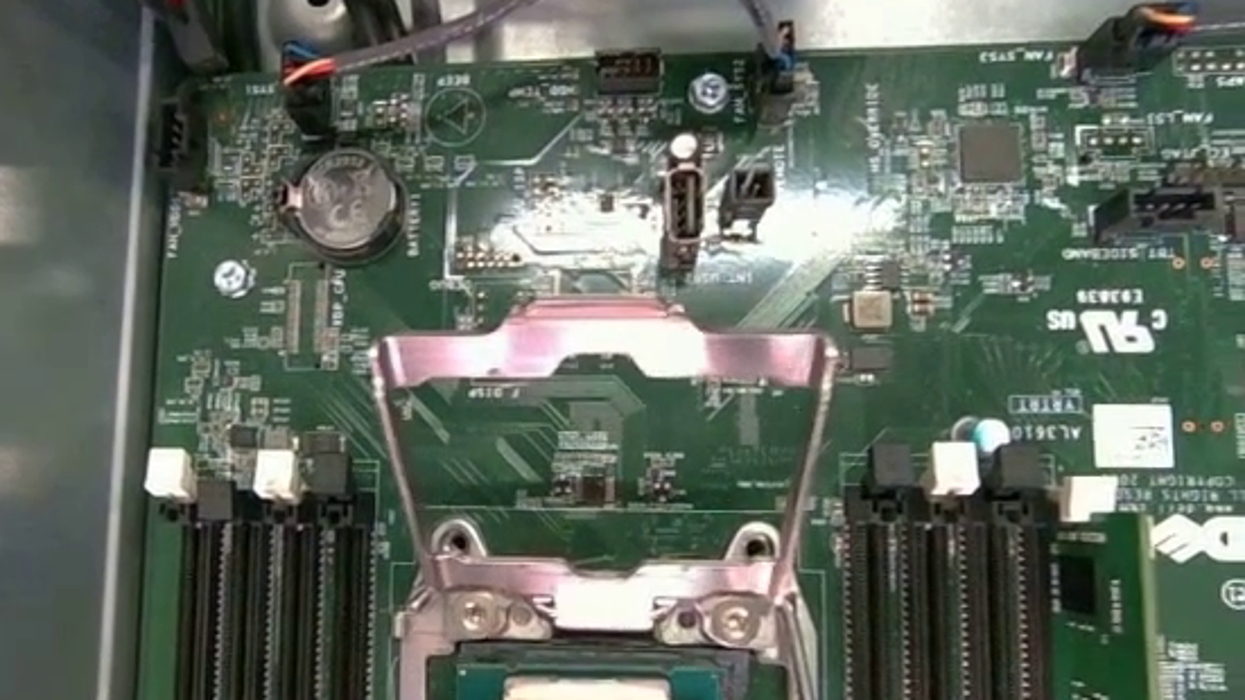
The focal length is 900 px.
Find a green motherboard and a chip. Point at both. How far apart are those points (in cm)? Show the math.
Green motherboard: at (932, 229), depth ≈ 16.7 cm
Chip: at (990, 150), depth ≈ 16.7 cm
Offset across the image ≈ 1.9 cm
Depth offset = 16.7 - 16.7 = 0.0 cm
Total distance = sqrt(offset across the image^2 + depth offset^2) = sqrt(1.9^2 + 0.0^2) = 1.9 cm
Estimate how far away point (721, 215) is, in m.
0.171
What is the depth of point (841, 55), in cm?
17.2
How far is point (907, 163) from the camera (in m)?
0.169
